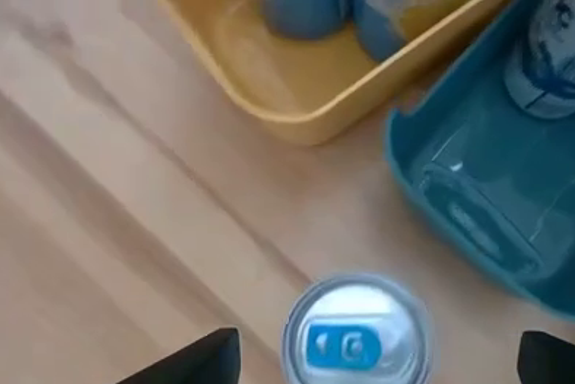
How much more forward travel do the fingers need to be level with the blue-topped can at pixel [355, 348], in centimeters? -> 4.4 cm
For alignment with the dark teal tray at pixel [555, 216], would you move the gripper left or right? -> right
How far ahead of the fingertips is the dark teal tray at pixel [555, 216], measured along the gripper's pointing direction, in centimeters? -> 18.8 cm
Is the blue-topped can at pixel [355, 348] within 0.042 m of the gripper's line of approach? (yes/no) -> yes
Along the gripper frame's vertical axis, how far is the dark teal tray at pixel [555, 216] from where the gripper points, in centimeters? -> down 2.0 cm
